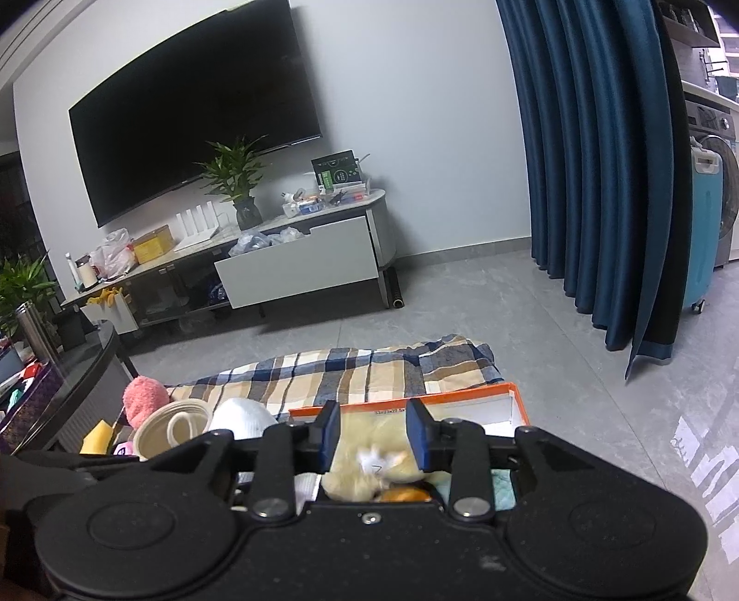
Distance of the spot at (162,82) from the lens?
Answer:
1.12 m.
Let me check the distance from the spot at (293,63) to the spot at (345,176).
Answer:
0.60 m.
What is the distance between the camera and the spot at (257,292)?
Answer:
1.28 m.
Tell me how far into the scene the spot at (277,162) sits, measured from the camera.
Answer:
1.43 m.
